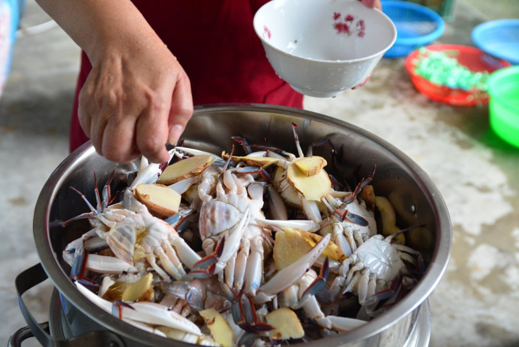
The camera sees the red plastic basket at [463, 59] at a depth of 191.8 cm.
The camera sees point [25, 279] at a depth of 66.4 cm.
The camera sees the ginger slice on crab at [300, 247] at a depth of 66.0 cm.
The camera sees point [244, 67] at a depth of 93.5 cm.
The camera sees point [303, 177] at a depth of 72.3 cm.
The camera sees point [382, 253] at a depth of 68.6 cm.
